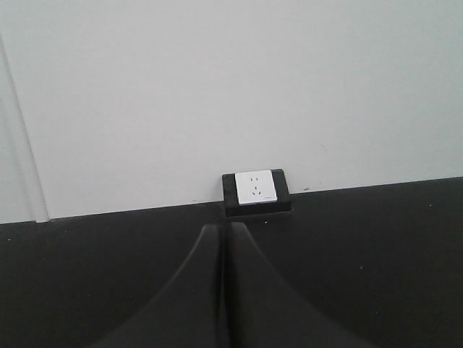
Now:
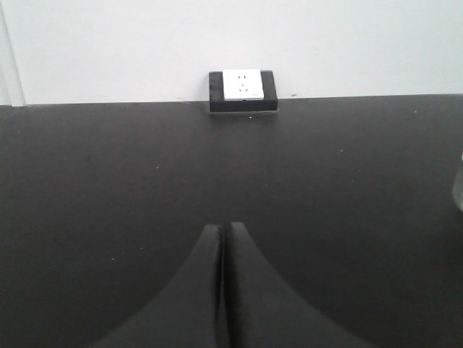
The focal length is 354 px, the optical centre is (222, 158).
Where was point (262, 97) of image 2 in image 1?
[275, 199]
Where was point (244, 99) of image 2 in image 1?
[258, 203]
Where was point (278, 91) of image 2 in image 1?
[290, 188]
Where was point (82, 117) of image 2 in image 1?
[103, 234]
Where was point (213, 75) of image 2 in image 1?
[225, 178]
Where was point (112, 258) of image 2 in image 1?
out of view
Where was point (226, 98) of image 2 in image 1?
[240, 203]
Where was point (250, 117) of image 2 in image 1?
[266, 221]
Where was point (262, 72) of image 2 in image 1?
[273, 172]
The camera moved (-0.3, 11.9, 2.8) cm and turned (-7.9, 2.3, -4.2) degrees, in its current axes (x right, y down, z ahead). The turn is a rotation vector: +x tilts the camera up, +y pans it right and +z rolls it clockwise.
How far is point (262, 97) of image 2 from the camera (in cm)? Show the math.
Same point in image 1: (275, 199)
Lens distortion: small
With the camera's turn undone = (275, 199) rotated by (7.9, -2.3, 4.2) degrees = (259, 153)
Parallax in y = 153 - 97 = 56 px
Pixels from centre = 153 - 158 = -5 px
Depth = (focal length * move down - pixels from centre * move ahead) / parallax = (354 * 11.9 - (-5) * 2.8) / 56 = (4212.6 - (-14)) / 56 = 4226.6 / 56 = 75.5 cm
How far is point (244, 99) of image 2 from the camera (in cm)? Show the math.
Same point in image 1: (258, 203)
Lens distortion: small
With the camera's turn undone = (258, 203) rotated by (7.9, -2.3, 4.2) degrees = (242, 156)
Parallax in y = 156 - 99 = 57 px
Pixels from centre = 156 - 158 = -2 px
Depth = (focal length * move down - pixels from centre * move ahead) / parallax = (354 * 11.9 - (-2) * 2.8) / 57 = (4212.6 - (-5.6)) / 57 = 4218.2 / 57 = 74.0 cm
